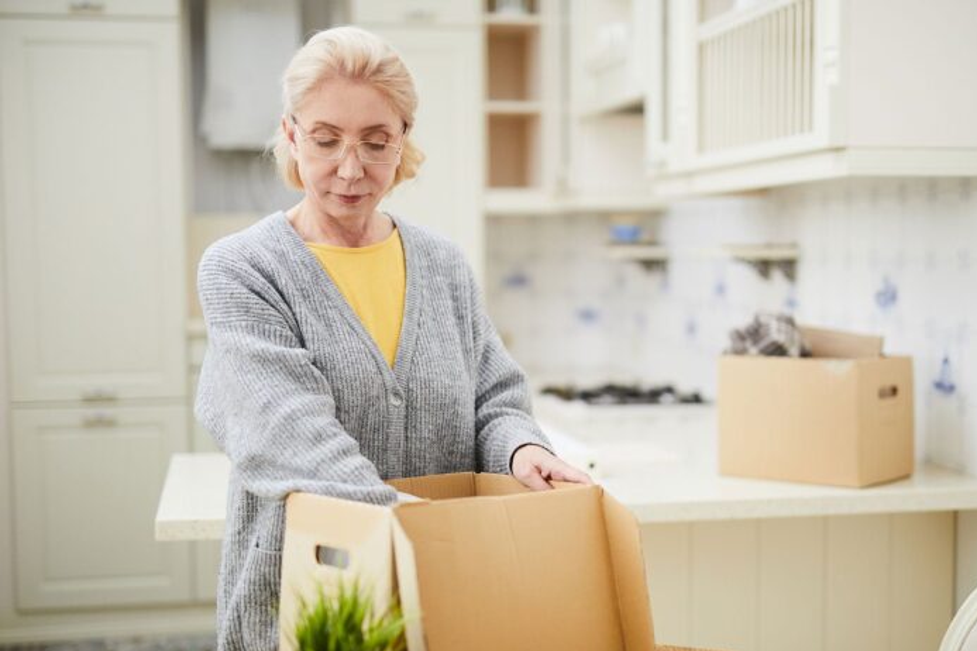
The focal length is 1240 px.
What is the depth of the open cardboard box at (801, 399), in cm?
226.2
